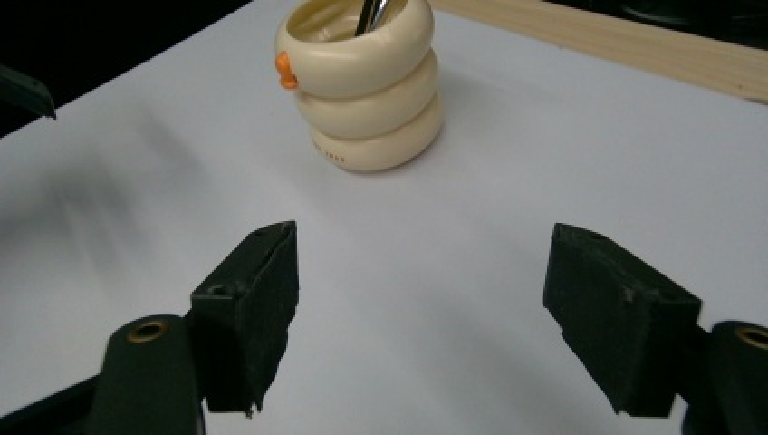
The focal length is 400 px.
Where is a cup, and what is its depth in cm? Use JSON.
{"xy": [361, 78], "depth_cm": 22.3}
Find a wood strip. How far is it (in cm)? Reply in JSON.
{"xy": [723, 67], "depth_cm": 31.2}
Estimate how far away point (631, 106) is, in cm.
27.9
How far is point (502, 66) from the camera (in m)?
0.34
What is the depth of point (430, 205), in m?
0.26
